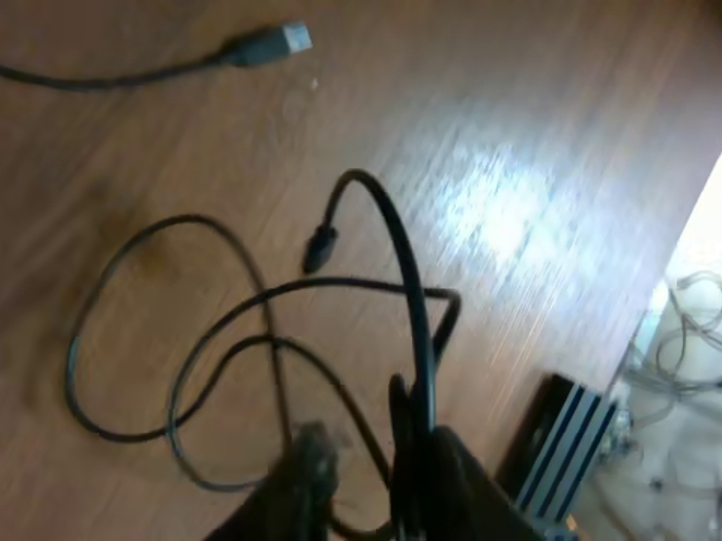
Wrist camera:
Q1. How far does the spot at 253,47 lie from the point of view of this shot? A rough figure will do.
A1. 26 cm

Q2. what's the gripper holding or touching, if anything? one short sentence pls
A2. It's holding a black cable.

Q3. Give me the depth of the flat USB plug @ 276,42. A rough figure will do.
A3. 26 cm

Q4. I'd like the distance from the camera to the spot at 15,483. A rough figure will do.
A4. 25 cm

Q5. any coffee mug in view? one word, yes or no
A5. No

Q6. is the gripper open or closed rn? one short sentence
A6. The gripper looks mostly closed.

